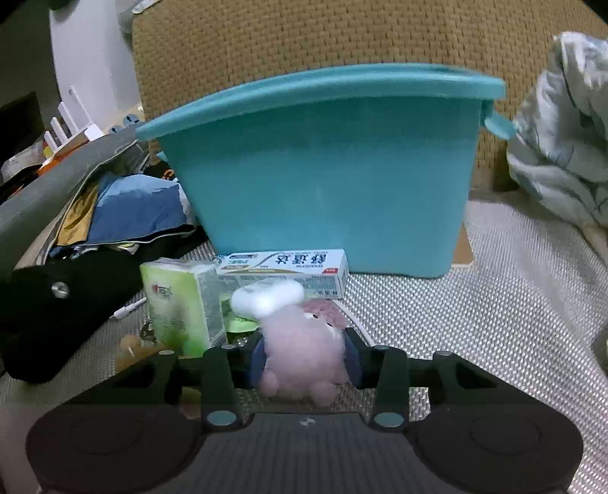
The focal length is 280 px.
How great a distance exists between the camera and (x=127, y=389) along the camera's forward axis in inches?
2.35

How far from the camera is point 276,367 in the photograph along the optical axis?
0.118 meters

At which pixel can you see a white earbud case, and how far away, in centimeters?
(270, 296), 16.9 centimeters

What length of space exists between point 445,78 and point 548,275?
0.192m

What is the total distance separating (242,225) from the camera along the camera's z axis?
224 mm

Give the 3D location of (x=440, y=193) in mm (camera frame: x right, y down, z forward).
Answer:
(86, -48, 159)

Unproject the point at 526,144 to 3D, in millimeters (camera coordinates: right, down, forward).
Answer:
(245, -138, 217)

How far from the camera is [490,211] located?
271 millimetres

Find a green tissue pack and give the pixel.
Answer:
(182,304)

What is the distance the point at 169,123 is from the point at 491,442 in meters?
0.217

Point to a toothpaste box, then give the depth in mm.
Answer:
(289, 270), 208 mm

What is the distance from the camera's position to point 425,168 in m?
0.149

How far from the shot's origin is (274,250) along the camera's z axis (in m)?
0.234

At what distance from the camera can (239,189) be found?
19.7 cm

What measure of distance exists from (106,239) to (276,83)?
0.266m

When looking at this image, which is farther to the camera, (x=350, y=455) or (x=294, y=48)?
(x=294, y=48)

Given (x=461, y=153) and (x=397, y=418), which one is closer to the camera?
(x=397, y=418)

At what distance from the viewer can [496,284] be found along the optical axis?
0.189 metres

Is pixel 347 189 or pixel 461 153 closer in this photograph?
pixel 461 153

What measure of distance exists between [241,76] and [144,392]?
0.444 metres

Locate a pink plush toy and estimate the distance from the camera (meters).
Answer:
(304, 350), 0.120 meters
